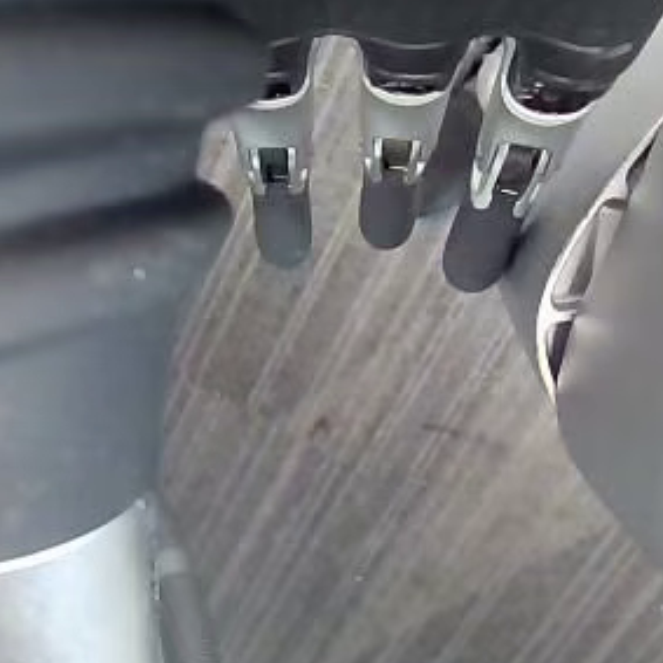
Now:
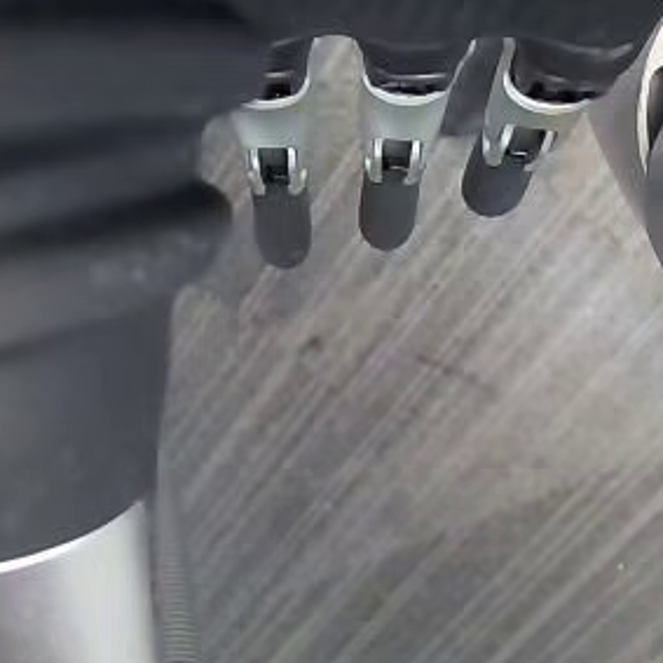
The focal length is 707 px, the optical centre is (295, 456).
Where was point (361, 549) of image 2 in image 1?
[398, 618]
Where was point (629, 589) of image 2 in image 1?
out of view
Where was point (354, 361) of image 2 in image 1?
[363, 438]
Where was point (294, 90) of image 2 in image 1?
on the gripper
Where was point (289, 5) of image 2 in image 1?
on the gripper
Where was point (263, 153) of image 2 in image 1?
on the gripper
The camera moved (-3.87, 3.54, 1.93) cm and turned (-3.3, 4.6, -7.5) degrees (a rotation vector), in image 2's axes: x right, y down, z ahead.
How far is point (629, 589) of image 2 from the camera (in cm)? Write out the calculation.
In image 1: out of view, so can't triangulate
Estimated depth ≈ 65.3 cm
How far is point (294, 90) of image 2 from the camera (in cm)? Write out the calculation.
In image 1: it moves with the camera, so can't triangulate
Estimated depth ≈ 13.7 cm
